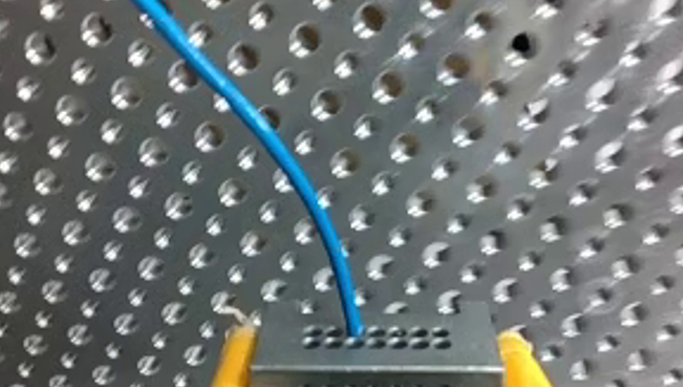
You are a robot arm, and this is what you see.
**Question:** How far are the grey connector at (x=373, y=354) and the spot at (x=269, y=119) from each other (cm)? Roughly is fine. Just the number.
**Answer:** 13

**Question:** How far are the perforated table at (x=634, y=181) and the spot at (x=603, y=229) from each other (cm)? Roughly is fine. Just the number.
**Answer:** 2

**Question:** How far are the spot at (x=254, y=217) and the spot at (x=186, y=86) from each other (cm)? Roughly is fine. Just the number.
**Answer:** 5

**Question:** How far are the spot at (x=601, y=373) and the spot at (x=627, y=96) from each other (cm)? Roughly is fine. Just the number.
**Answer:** 10

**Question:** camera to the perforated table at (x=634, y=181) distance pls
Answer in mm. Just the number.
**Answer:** 219

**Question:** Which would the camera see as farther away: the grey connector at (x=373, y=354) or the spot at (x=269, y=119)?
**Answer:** spot at (x=269, y=119)

